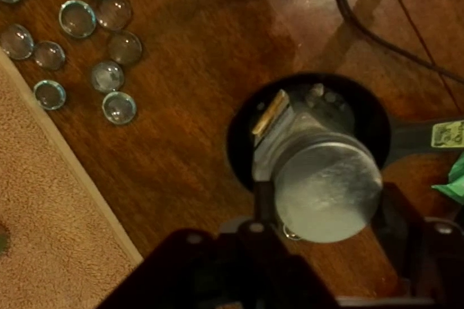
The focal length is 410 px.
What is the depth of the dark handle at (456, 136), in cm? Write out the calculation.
Actual size ≈ 2.0 cm
Endpoints: (454, 117), (459, 151)
Apparent size = √((459 − 454)² + (151 − 117)²) = 34 px
Distance = focal length × actual size ÷ apparent size = 410 × 2.0 ÷ 34 = 24.1 cm
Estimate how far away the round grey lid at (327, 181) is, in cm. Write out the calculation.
Actual size ≈ 4.3 cm
Endpoints: (324, 134), (332, 241)
Apparent size = √((332 − 324)² + (241 − 134)²) = 107 px
Distance = focal length × actual size ÷ apparent size = 410 × 4.3 ÷ 107 = 16.5 cm
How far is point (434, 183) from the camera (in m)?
0.283
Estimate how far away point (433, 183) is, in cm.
28.3
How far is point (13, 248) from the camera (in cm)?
29.6
